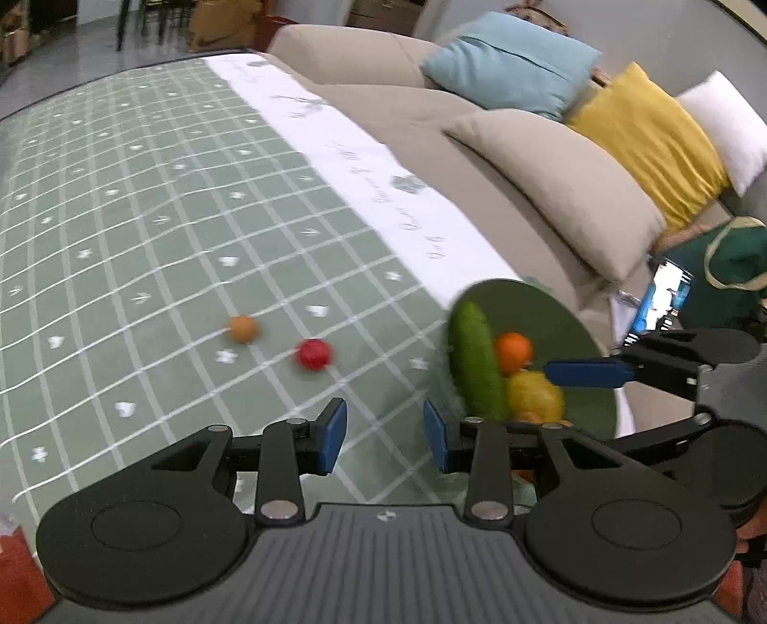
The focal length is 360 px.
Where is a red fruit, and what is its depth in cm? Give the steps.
Pixel: (314, 354)
Edges: (294, 355), (332, 355)
Apparent size = 332 − 294 = 38 px
Physical size ≈ 3.2 cm
Distance from the camera = focal length × physical size ÷ apparent size = 360 × 3.2 ÷ 38 = 30.3 cm
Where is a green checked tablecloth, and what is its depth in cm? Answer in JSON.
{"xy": [144, 249], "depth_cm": 30.8}
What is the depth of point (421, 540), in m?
0.053
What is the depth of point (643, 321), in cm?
42.7
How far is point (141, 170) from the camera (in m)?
0.366
